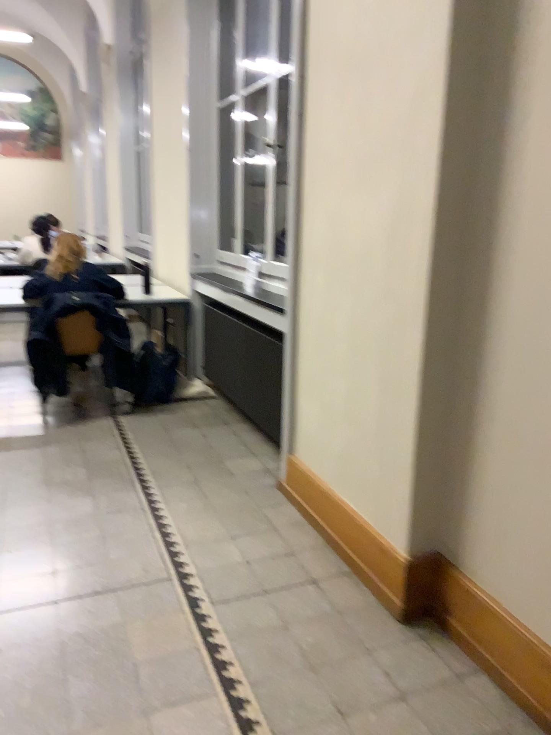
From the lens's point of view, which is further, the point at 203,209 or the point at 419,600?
the point at 203,209

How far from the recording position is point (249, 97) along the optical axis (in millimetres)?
4219

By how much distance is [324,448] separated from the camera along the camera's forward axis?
100 inches

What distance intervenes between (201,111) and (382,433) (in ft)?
10.5

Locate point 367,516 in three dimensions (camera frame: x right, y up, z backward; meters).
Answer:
(0.35, -0.58, -2.26)

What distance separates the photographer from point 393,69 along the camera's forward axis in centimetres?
190

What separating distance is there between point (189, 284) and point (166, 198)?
81cm

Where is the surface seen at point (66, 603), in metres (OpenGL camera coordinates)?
(-0.72, -0.84, -2.10)

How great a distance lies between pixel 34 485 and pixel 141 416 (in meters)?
1.13

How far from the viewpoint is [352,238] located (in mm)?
2219

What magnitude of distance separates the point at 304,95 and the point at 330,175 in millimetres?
417

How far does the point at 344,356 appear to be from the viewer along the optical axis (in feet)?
7.66

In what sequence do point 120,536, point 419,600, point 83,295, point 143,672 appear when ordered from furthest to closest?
point 83,295 > point 120,536 > point 419,600 > point 143,672

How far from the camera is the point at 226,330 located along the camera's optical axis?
3756 mm

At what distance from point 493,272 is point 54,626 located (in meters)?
1.76

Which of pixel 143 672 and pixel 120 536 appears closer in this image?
pixel 143 672

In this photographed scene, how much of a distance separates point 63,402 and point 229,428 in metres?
1.10

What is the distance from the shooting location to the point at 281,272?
319 cm

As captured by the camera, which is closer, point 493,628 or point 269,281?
point 493,628

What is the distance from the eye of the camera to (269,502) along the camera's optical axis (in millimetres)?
2867

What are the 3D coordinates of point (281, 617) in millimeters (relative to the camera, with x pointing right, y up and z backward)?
(23, -872, -2059)

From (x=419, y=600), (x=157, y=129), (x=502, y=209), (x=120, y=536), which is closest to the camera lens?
(x=502, y=209)

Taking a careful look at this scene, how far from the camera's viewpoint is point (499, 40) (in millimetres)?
1654
